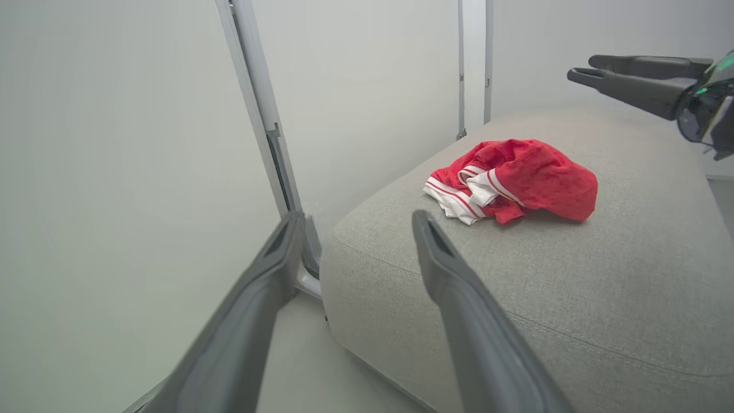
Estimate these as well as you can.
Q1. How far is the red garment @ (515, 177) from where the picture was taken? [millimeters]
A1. Around 351 mm.

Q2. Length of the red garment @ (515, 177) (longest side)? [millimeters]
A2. Best guess, 240 mm.

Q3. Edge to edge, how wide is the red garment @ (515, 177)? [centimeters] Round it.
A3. 11 cm wide.

